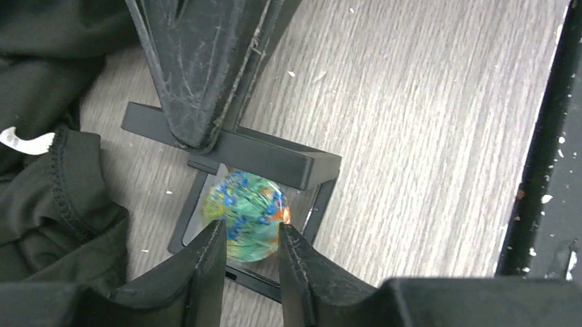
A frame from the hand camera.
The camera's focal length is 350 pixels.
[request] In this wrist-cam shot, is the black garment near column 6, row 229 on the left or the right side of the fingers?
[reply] Left.
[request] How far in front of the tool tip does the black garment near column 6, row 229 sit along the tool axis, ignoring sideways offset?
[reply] 0.5 in.
